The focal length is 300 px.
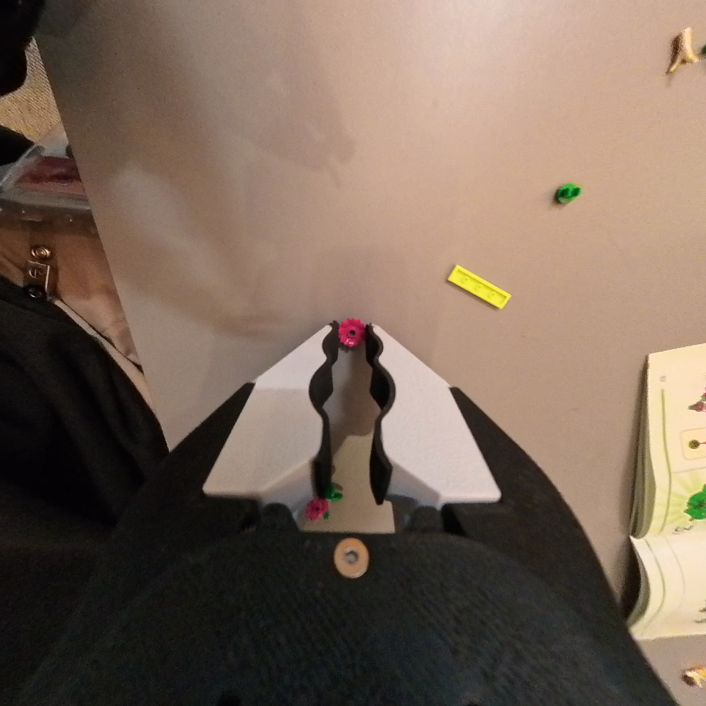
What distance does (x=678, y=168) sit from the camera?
5.01 inches

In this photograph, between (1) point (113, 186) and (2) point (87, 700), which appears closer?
(2) point (87, 700)

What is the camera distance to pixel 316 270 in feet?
0.489

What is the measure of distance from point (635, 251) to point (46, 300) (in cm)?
35.5

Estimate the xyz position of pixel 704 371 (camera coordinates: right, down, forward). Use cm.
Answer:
(18.7, 1.0, 15.8)

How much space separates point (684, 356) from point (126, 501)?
0.353 m

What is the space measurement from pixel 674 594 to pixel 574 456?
0.123m

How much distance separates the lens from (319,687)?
0.038 m

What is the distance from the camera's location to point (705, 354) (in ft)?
0.510

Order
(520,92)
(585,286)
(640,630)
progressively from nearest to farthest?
(520,92), (585,286), (640,630)

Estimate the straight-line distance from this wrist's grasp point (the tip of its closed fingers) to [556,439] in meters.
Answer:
0.145

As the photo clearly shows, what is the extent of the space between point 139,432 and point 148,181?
6.48 inches

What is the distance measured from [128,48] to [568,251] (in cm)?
20.8

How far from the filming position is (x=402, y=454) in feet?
0.237

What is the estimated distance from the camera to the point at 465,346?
16.1 centimetres

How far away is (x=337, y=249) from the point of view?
0.476ft

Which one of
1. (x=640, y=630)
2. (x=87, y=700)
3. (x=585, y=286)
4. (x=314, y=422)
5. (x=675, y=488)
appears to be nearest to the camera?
(x=87, y=700)

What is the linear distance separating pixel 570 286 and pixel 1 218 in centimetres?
33.6

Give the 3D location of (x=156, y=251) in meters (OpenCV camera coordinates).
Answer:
(-0.098, -0.051, 0.148)

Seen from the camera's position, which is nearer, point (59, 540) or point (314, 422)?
point (314, 422)

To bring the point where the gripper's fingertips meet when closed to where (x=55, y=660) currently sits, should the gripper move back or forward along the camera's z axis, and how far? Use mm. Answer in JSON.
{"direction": "back", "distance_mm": 110}

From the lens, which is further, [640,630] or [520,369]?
[640,630]

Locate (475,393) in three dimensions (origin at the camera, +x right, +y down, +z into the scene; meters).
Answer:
(0.071, 0.023, 0.172)

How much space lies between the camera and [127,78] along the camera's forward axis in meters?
0.122

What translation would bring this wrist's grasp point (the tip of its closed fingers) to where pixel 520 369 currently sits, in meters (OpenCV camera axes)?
(0.094, 0.024, 0.012)

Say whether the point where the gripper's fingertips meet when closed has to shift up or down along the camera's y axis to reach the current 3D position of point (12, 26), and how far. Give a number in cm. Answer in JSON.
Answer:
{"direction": "up", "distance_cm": 9.4}

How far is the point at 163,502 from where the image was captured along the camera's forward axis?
2.43 inches
